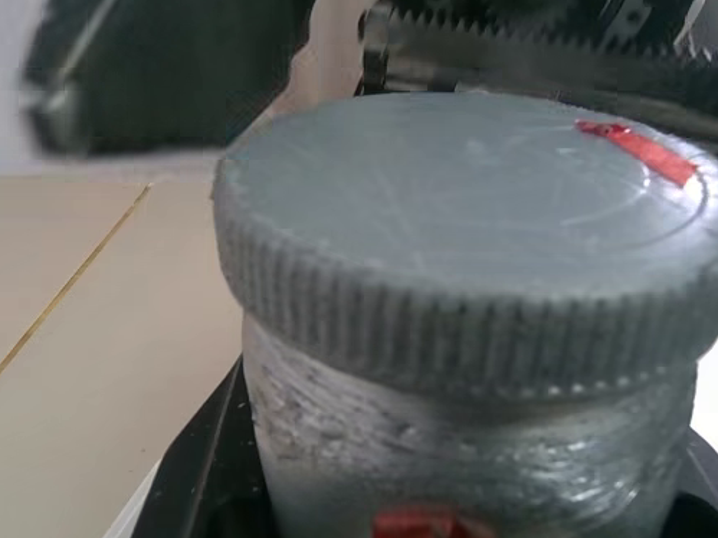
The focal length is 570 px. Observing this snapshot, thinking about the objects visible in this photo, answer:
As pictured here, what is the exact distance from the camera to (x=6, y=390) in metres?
0.326

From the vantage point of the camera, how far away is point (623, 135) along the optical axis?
0.208 feet

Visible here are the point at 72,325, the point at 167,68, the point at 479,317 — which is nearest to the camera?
the point at 479,317

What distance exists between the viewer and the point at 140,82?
6.5 centimetres

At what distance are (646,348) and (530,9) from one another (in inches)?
2.41

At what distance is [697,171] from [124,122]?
0.062 metres

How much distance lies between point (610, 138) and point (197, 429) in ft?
0.194

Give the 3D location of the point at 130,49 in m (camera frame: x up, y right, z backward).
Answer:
(0.024, -0.025, -0.062)

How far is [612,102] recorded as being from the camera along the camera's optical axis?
0.278 ft

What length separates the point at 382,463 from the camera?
0.176 feet

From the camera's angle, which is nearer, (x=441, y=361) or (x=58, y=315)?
(x=441, y=361)

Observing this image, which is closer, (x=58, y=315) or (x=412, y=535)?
(x=412, y=535)

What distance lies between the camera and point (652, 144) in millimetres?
62

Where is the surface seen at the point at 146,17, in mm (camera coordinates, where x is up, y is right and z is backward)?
(28, -24, -64)

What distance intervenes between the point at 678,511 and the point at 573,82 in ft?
0.203

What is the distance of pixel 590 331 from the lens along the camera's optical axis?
0.049 m

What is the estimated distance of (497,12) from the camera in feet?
0.297
